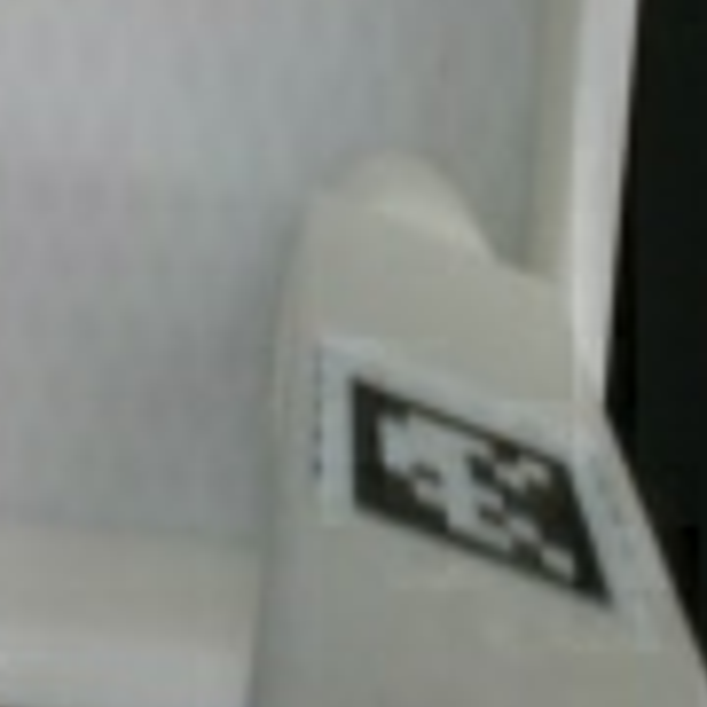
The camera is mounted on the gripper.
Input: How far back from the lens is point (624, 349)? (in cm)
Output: 18.6 centimetres or so.
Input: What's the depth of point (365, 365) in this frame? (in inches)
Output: About 4.5 inches.
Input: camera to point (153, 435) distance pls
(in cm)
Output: About 18.2 centimetres.
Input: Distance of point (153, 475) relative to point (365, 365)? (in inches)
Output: Just about 3.0 inches.
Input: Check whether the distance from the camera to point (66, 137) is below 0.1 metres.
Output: Nope.
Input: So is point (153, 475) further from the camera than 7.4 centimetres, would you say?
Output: Yep.
